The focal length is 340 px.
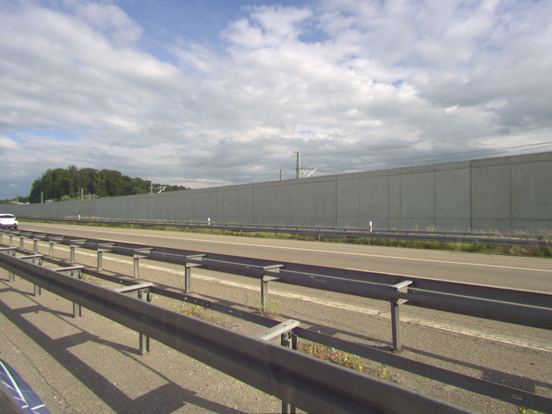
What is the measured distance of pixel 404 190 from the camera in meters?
24.5

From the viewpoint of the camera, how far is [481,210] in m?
21.2

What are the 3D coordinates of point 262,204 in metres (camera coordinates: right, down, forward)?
(-1.34, -0.21, 34.15)

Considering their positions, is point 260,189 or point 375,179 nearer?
point 375,179

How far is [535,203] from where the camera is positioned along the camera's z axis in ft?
63.6

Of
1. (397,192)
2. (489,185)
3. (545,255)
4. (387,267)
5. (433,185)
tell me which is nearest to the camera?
(387,267)

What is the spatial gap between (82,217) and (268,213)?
41.6 m

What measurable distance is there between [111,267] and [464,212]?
20644 mm

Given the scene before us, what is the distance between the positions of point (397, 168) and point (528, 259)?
512 inches

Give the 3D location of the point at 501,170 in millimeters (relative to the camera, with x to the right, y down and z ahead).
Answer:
(13604, -2137, 20495)

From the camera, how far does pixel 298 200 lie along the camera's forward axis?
31.0 metres

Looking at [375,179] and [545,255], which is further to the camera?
[375,179]

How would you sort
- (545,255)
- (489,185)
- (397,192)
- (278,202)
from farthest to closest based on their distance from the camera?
(278,202)
(397,192)
(489,185)
(545,255)

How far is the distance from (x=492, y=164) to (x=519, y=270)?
1326cm

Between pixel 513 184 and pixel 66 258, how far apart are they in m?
22.9

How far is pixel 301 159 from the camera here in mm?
58417

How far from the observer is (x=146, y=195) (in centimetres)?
4815

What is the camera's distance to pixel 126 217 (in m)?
51.4

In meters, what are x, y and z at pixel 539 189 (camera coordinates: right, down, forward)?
(14.95, -0.94, 19.25)

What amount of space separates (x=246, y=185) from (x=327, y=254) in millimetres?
22587

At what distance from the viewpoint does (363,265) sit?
10634mm

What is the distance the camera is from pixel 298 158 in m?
57.9

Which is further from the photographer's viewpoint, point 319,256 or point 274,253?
point 274,253
